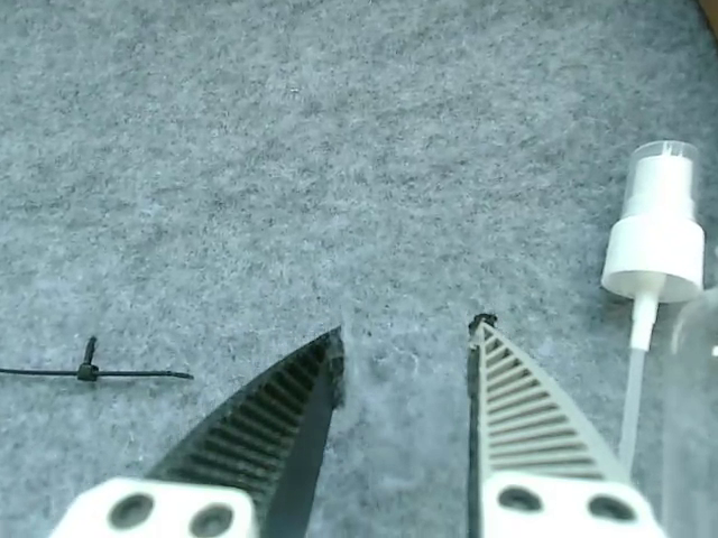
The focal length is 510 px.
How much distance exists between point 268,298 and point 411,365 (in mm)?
49

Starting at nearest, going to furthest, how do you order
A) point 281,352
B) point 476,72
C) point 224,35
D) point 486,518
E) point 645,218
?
point 486,518 < point 645,218 < point 281,352 < point 476,72 < point 224,35

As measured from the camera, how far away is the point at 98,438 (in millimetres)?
155

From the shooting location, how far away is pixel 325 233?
6.46 inches

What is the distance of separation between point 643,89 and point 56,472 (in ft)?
0.718

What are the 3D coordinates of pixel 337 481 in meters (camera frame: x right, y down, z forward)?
(-0.006, 0.059, 0.140)

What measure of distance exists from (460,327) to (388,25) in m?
0.115

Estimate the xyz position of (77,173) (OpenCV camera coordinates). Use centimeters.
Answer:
(-10.2, -3.5, 18.6)

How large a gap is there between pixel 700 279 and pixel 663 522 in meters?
0.062

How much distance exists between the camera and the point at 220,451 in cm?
9.0

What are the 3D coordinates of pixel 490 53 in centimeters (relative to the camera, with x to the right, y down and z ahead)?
(4.6, -7.5, 17.7)

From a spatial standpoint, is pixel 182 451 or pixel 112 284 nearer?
pixel 182 451

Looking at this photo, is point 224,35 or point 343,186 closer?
point 343,186

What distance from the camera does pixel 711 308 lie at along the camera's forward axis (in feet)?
0.460

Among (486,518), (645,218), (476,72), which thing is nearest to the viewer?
(486,518)

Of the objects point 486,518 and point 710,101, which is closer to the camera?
point 486,518

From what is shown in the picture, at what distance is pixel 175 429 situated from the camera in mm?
152

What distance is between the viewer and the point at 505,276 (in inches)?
5.97

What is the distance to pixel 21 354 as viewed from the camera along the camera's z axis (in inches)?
6.58

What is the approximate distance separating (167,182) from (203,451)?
0.117m

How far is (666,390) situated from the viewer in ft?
0.445

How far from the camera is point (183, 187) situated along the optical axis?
0.583 feet
